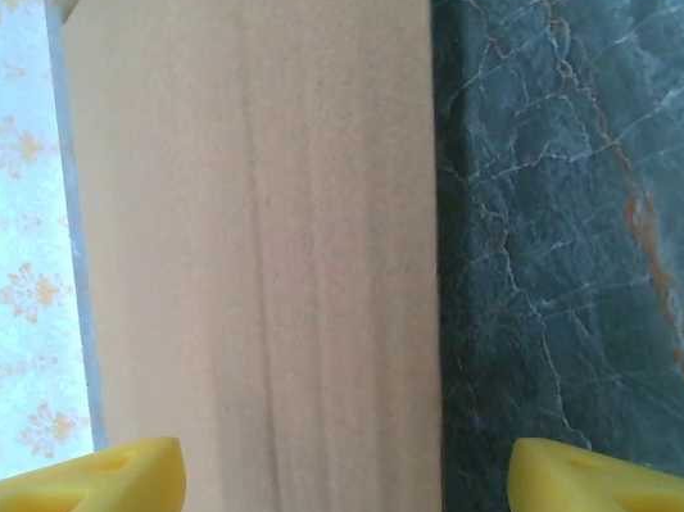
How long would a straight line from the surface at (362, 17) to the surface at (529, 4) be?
roughly 4.0 centimetres

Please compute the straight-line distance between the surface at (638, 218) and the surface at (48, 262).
roughly 53.6 centimetres

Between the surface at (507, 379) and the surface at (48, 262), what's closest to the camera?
the surface at (507, 379)

